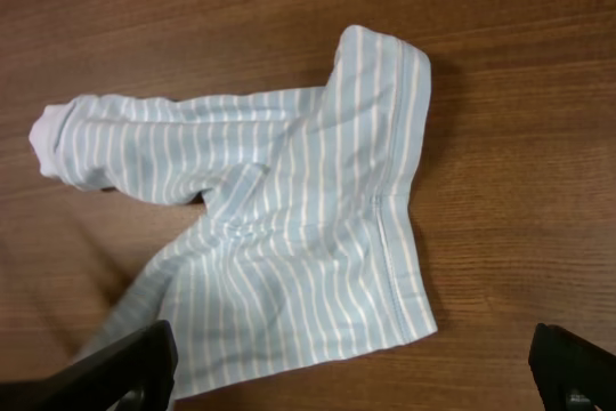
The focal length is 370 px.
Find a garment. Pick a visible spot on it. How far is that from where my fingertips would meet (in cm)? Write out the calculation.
Where the fingertips would meet: pixel (360, 340), depth ~ 9.5 cm
Garment: pixel (282, 285), depth ~ 24.5 cm
Forward = object depth - fingertip depth = 24.5 - 9.5 = 15.0 cm
Right of the fingertips ~ -5.2 cm
Down from the fingertips ~ 1.9 cm
Straight-line distance = sqrt(forward**2 + right**2 + down**2) = sqrt(15.0**2 + (-5.2)**2 + 1.9**2) = 16.0 cm
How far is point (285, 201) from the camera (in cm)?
24.3
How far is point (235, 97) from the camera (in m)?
0.25
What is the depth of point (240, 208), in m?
0.25
